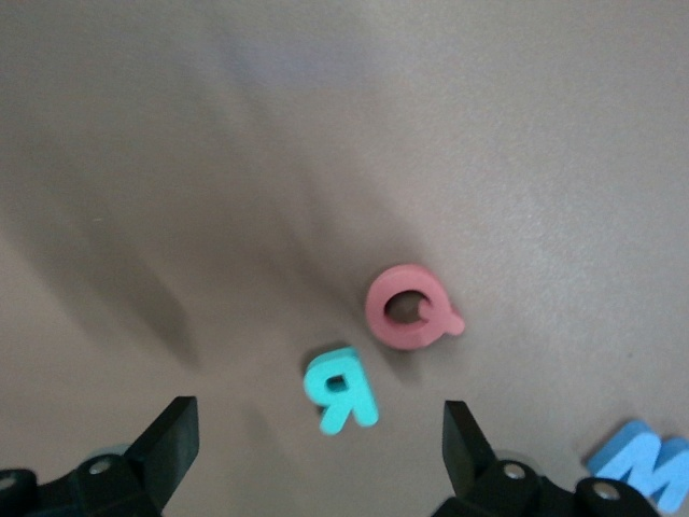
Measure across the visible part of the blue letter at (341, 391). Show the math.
True span ≈ 2.4 cm
Endpoints: (314, 402), (367, 382)
Apparent span = √((367 - 314)² + (402 - 382)²) = 57 px
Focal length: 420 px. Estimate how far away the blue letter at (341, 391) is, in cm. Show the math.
Distance = focal length · true span / apparent span = 420 · 2.4 / 57 = 17.7 cm
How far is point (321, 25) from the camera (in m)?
0.141
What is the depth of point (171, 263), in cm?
16.9
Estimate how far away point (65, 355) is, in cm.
18.5
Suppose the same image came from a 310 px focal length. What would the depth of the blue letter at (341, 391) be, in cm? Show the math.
Distance = focal length · true span / apparent span = 310 · 2.4 / 57 = 13.1 cm
